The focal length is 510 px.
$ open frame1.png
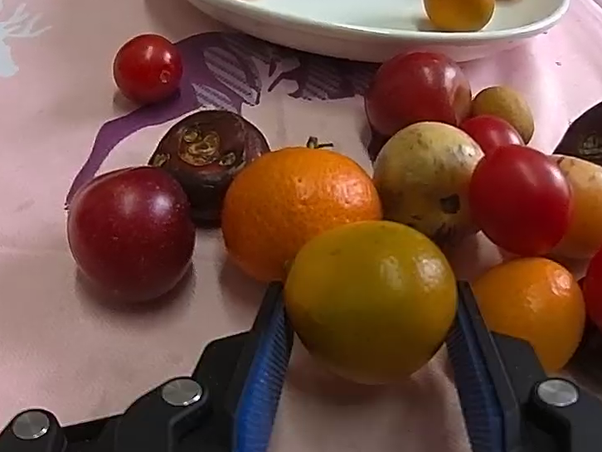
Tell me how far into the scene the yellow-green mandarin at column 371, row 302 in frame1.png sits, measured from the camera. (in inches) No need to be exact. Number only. 4
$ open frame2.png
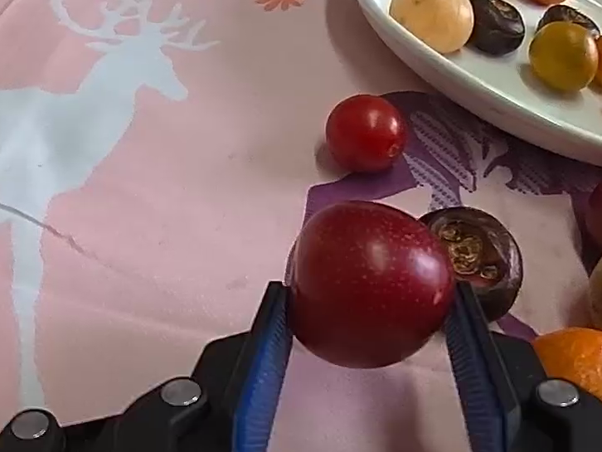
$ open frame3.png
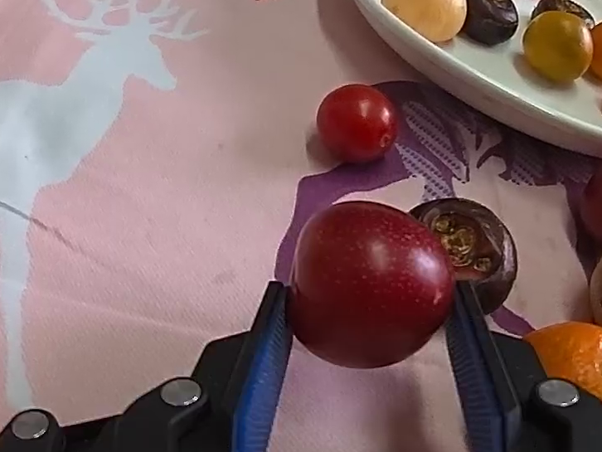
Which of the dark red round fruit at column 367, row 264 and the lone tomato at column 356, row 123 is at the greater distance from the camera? lone tomato
